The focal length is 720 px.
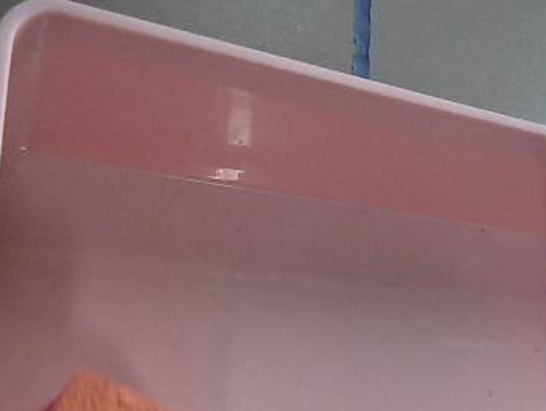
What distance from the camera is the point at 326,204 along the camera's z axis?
331 millimetres

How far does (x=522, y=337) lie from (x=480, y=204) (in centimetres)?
8.1

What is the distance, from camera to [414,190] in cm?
32.0

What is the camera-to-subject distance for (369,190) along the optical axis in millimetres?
321

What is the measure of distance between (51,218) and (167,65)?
0.10 m

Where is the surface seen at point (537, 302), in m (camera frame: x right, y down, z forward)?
(0.141, 0.051, 0.374)

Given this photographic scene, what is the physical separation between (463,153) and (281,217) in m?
0.09

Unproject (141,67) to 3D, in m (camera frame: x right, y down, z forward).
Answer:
(-0.039, -0.041, 0.215)

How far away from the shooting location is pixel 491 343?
1.168 ft

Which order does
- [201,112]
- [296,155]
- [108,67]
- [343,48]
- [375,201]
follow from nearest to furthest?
[108,67]
[201,112]
[296,155]
[375,201]
[343,48]

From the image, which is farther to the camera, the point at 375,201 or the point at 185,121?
the point at 375,201

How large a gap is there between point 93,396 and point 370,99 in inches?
5.03

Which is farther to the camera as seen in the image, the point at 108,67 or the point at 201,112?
the point at 201,112

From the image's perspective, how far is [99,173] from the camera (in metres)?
0.29

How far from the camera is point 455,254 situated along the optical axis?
358 millimetres

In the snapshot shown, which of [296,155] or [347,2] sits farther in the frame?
[347,2]

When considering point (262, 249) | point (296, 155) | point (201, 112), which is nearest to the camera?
point (201, 112)

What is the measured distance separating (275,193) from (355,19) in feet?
0.35

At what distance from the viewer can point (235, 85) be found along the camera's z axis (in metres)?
0.23

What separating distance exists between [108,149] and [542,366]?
0.807 feet

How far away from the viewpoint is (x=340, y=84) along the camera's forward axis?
0.729 feet

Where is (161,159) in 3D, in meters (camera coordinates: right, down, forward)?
(-0.044, -0.018, 0.286)

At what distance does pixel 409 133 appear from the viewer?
258mm
